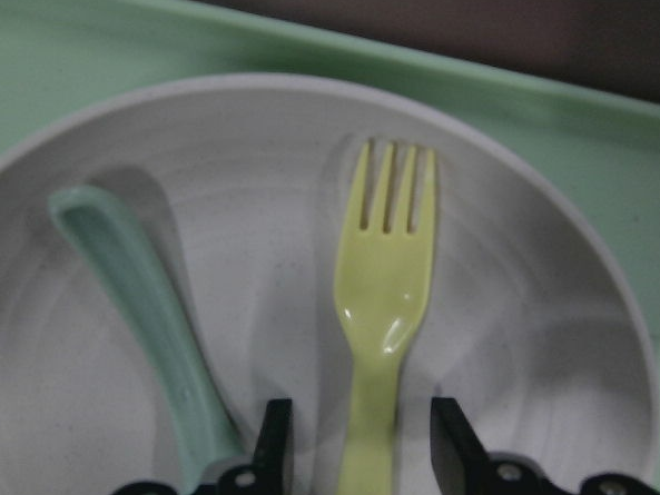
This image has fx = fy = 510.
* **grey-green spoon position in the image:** x=148, y=308
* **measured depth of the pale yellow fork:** 5.5 inches
